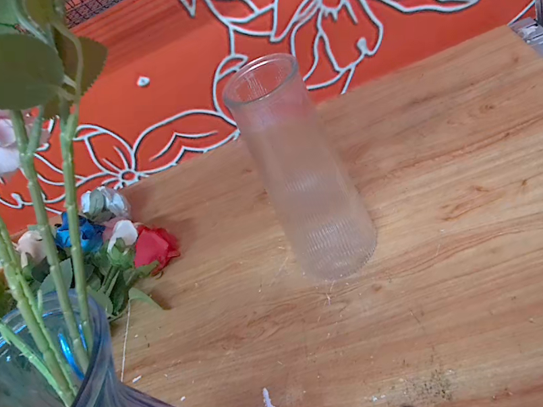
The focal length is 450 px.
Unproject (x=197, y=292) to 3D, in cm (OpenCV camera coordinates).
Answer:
(-8.5, 9.3, 52.4)

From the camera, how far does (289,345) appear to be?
42.6 centimetres

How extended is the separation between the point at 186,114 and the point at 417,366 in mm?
506

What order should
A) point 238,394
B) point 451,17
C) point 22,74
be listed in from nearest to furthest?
point 22,74 < point 238,394 < point 451,17

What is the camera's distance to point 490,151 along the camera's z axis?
47.8 cm

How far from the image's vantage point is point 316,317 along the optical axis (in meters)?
0.434

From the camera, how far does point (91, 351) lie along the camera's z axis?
0.201 m

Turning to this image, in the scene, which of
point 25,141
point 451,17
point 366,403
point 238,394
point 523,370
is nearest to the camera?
point 25,141

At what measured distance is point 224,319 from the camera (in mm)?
482

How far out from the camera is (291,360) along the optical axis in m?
0.416

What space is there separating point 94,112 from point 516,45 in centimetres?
62.0

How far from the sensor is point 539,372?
0.325 metres

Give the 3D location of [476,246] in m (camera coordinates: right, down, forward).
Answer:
(0.183, 0.035, 0.410)

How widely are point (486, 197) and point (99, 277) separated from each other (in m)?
0.456

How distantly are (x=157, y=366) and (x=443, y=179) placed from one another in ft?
1.146

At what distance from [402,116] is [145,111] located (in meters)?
0.397

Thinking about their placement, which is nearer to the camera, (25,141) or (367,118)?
(25,141)

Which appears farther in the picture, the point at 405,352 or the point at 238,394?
the point at 238,394

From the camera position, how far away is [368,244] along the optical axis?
0.449m

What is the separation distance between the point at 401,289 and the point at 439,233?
0.067 m

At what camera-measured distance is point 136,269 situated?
55.4 centimetres

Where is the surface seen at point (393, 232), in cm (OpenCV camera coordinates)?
(12.3, 2.6, 46.1)

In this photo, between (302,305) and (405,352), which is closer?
(405,352)
